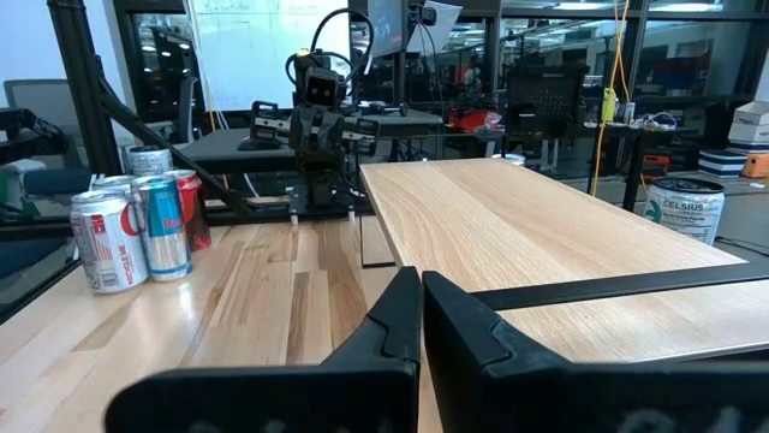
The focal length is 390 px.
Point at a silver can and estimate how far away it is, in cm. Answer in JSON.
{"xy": [102, 218], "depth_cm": 45.5}
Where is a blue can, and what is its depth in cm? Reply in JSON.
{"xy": [153, 188], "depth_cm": 49.3}
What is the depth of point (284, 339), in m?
0.403
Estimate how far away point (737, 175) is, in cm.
425.5
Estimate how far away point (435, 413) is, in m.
0.312
